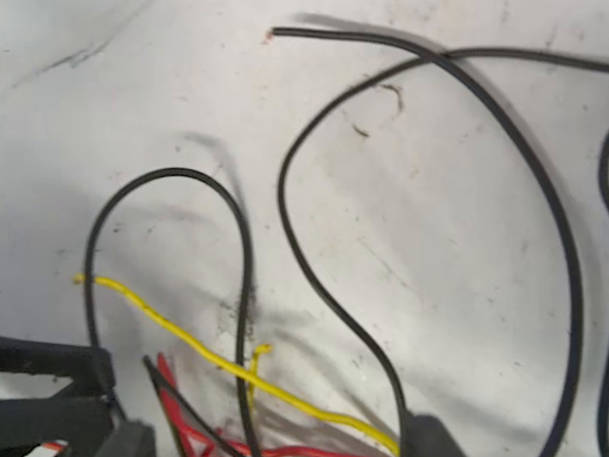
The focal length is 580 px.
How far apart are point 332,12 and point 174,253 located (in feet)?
0.366

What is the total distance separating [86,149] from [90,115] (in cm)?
1.6

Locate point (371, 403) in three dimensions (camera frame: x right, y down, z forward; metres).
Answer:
(0.021, 0.050, 0.199)

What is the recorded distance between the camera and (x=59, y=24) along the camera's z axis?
11.36 inches

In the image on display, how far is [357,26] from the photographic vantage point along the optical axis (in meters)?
0.202

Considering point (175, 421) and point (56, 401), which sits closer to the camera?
point (56, 401)

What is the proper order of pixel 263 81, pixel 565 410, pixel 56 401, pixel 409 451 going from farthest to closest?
1. pixel 263 81
2. pixel 56 401
3. pixel 565 410
4. pixel 409 451

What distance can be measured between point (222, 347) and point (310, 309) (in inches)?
1.59

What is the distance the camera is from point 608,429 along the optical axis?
16.6cm

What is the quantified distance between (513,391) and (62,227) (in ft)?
0.681

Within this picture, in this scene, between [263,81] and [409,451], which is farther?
[263,81]

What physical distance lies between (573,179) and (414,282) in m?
0.055

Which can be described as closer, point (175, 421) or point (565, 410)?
point (565, 410)

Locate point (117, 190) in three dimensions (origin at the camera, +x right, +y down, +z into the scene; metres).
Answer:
(-0.086, -0.017, 0.261)

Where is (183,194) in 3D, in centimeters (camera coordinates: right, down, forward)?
(-5.1, -1.4, 24.1)

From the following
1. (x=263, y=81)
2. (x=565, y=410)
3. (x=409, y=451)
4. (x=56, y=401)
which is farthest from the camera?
(x=263, y=81)

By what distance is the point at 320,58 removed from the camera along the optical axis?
0.210 meters

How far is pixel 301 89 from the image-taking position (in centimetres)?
21.3

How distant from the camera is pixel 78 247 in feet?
0.893

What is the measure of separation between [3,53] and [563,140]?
296mm

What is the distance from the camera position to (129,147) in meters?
0.258

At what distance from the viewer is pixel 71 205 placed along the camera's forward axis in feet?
0.906

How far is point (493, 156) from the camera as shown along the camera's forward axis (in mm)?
179
